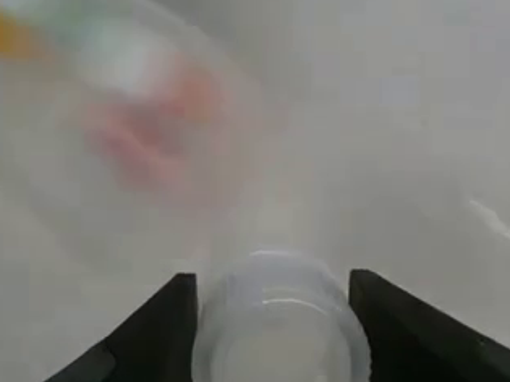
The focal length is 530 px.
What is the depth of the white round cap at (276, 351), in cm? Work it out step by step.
True size ≈ 3.0 cm
Edge pixels: (198, 332), (370, 375)
Size in pixels = √((370 - 198)² + (375 - 332)²) = 177 px
Depth = focal length × true size / size in pixels = 530 × 3.0 / 177 = 9.0 cm
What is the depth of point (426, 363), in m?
0.073
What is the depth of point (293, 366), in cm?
8.8
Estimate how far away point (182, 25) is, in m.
0.232
